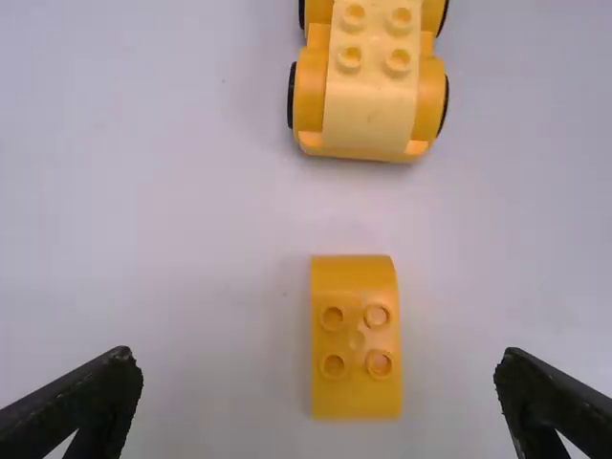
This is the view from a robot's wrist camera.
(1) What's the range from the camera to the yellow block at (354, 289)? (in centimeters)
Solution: The depth is 13.2 cm.
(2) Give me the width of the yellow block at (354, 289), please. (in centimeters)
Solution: Best guess: 3.0 cm.
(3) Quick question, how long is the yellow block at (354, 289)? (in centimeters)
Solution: Approximately 5.7 cm.
